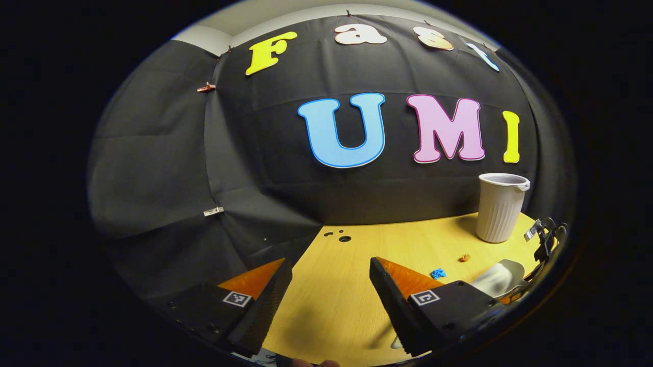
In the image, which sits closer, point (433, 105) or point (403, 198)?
point (433, 105)

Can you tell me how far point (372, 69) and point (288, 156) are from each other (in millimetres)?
536

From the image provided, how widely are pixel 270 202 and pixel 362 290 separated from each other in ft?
1.917

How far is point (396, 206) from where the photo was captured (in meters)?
0.632

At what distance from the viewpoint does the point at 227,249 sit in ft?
2.086

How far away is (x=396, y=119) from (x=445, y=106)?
8.67 inches

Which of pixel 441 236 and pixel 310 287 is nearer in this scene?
pixel 310 287

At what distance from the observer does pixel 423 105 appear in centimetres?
44.8

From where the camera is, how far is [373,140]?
544mm

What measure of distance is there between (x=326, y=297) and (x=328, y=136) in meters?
0.596

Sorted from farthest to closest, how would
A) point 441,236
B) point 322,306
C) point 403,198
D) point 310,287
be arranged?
1. point 403,198
2. point 441,236
3. point 310,287
4. point 322,306

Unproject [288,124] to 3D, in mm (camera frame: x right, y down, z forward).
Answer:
(-154, -285, 606)

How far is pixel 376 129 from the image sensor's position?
52.8cm

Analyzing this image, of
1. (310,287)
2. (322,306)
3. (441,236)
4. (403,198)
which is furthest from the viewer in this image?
(403,198)

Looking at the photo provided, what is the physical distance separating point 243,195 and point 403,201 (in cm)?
71.0

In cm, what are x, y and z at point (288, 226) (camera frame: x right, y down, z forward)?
(-18.5, 22.2, 75.8)

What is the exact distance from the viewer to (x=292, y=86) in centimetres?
55.0

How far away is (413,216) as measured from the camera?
0.633 metres

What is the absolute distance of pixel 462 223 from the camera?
0.504m

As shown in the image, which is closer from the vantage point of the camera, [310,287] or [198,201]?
[310,287]

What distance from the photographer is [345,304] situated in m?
0.296

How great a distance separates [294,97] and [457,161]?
2.357 feet

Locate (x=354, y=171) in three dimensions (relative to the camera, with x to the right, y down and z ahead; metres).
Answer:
(0.106, -0.064, 0.611)
